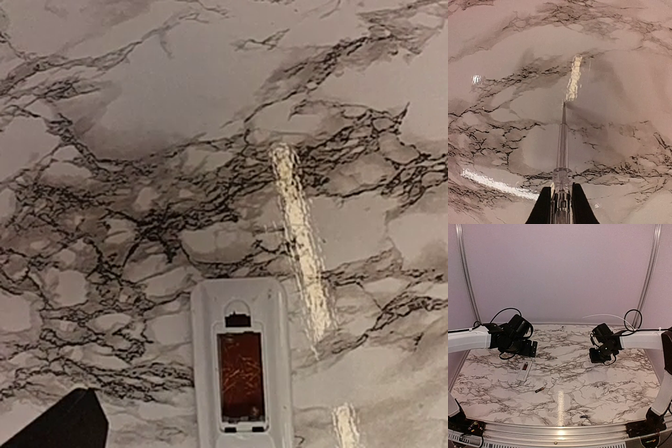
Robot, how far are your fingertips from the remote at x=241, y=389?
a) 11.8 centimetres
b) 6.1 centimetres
a
